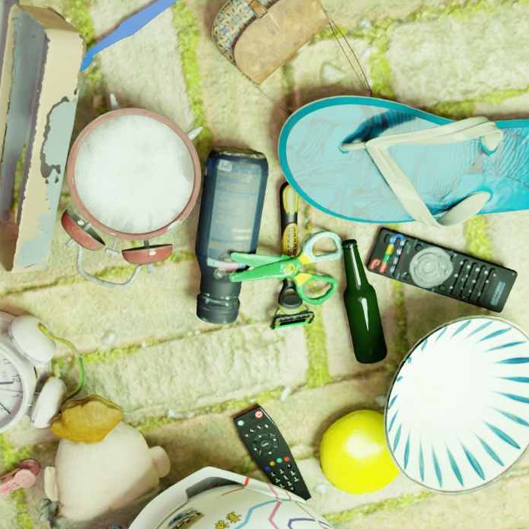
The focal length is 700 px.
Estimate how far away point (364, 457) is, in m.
0.707
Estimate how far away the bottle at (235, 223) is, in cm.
63.5
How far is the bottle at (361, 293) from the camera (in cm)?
67.7
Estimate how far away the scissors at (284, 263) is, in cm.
63.8
